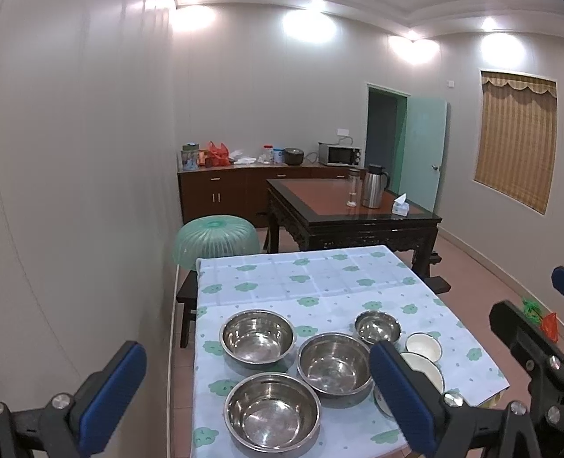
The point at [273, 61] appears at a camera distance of 297.9 centimetres.
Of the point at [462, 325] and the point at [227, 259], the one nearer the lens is the point at [462, 325].
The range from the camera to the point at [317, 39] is 301.0 centimetres.
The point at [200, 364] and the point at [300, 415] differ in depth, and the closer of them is the point at [300, 415].
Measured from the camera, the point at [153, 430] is 70.3 centimetres away.
